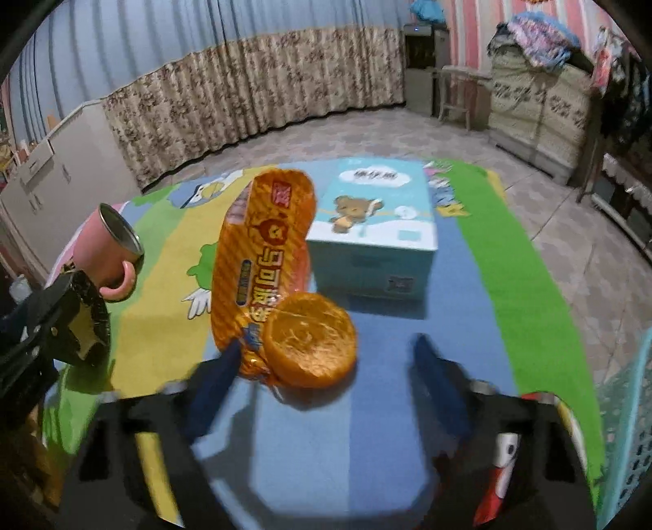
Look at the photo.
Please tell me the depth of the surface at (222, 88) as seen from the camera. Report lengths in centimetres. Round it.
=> 153 cm
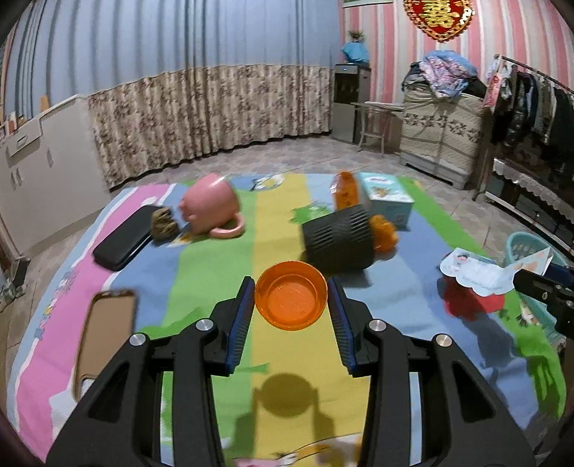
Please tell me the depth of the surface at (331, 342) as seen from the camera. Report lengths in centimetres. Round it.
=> 19 cm
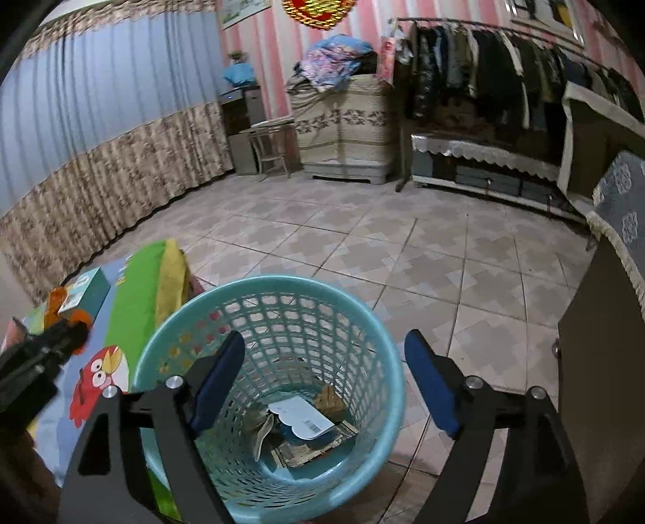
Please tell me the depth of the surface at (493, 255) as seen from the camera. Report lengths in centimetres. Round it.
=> 101 cm
